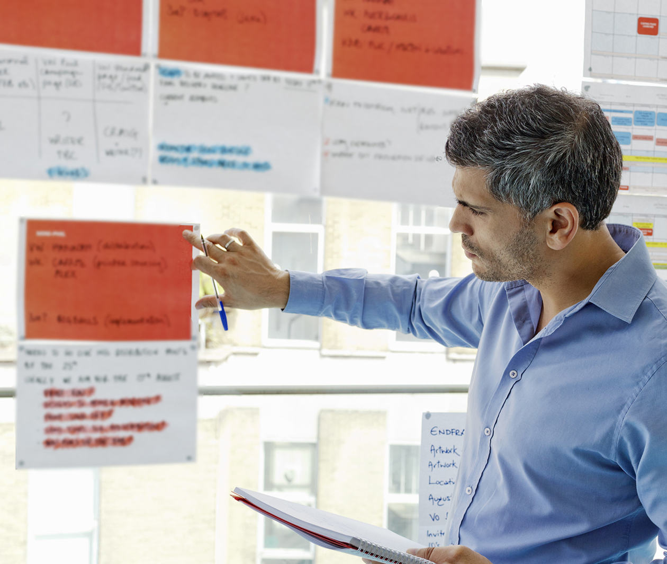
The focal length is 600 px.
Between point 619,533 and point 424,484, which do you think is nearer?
point 619,533

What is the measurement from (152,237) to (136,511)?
55cm

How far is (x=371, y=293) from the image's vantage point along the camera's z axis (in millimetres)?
1165

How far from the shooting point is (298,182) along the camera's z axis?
3.85ft

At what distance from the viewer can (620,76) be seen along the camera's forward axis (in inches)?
53.0

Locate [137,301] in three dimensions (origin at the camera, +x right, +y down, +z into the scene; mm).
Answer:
(-367, 37, 1131)

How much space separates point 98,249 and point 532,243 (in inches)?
30.0

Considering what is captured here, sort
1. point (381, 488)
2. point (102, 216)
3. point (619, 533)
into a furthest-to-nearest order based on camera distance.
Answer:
1. point (381, 488)
2. point (102, 216)
3. point (619, 533)

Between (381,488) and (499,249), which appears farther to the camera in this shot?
(381,488)

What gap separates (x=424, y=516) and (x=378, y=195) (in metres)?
0.72

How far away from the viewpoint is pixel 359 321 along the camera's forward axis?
117 cm

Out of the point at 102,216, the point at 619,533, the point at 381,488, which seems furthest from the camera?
the point at 381,488

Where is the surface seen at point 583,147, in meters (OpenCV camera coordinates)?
(0.34, -0.19, 0.83)

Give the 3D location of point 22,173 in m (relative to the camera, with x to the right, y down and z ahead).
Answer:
(-0.55, -0.19, 1.07)

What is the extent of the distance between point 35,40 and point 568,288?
3.26ft

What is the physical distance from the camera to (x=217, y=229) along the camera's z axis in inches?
46.9

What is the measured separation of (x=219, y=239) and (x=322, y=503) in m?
0.62

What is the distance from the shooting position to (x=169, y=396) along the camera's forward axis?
1161 mm

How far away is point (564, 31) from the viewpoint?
1.37 metres

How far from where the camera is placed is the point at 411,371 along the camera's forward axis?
1345 mm

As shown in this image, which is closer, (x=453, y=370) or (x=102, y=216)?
(x=102, y=216)

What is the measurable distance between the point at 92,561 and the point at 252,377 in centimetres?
48

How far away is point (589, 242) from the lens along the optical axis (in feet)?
2.97
